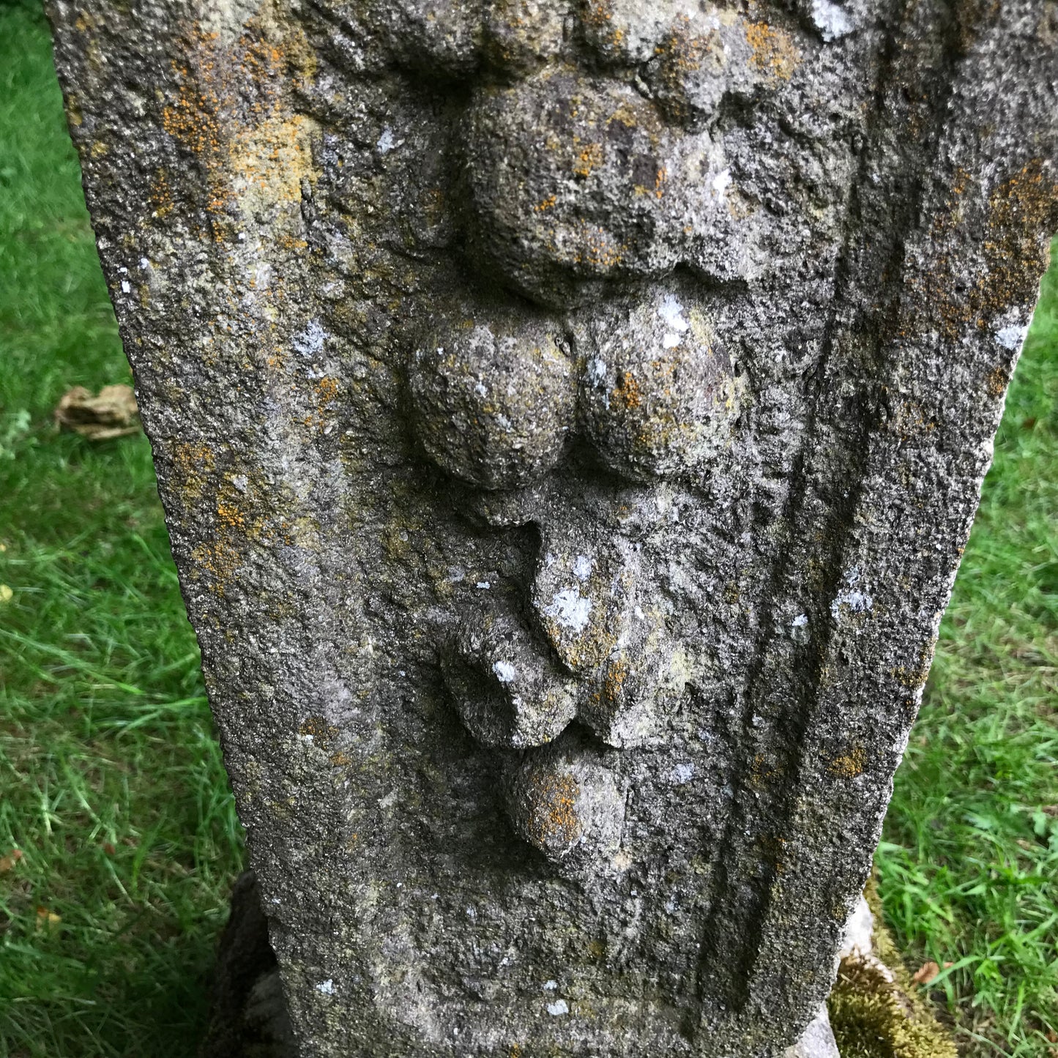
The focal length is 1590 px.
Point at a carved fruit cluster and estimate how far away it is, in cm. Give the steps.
Location: (567, 392)
Edge pixels: (411, 402), (735, 383)
Size in the image = √((735 - 411)² + (402 - 383)²) = 325 px
Real size ≈ 12.3 cm
Distance from the camera = focal length · real size / size in the image = 1590 · 12.3 / 325 = 60.2 cm
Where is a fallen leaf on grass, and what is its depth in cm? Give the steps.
Location: (99, 413)
Edge pixels: (55, 411), (139, 414)
Size in the image = √((139 - 55)² + (414 - 411)²) = 84 px
Real size ≈ 8.5 cm
Distance from the camera = focal length · real size / size in the image = 1590 · 8.5 / 84 = 160.9 cm
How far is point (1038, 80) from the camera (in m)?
0.56
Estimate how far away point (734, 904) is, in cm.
74.0
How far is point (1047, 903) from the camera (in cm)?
107.5
